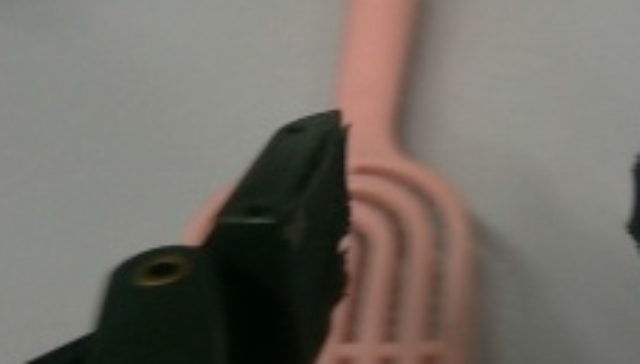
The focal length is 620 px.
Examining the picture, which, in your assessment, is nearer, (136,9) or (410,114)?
(410,114)

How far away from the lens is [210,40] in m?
0.258

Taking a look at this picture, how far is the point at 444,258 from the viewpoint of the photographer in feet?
0.524

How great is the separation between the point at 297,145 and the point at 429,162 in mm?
117

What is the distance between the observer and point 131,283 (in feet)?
0.233

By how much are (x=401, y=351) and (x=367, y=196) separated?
43 millimetres

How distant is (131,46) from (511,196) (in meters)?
0.170

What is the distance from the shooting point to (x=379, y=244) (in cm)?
16.1

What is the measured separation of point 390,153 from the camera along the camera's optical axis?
179 mm

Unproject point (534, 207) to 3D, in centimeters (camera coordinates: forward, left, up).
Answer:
(18.3, -6.6, -0.8)

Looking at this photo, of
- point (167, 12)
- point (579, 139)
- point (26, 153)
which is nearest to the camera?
point (579, 139)

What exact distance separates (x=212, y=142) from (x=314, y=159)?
14.5cm

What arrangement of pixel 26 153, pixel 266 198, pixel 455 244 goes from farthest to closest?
pixel 26 153, pixel 455 244, pixel 266 198

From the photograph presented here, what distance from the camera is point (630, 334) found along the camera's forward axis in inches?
6.13

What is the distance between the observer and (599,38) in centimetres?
21.3

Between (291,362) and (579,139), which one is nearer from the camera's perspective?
(291,362)

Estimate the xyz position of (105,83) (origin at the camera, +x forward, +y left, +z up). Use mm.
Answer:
(257, 83, 40)

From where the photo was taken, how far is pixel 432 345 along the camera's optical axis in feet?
0.480

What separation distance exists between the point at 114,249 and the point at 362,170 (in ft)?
0.286

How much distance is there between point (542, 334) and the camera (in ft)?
0.531

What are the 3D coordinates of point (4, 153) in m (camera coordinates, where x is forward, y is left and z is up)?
(0.246, 0.113, 0.011)

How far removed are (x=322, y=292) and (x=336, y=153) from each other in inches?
0.80
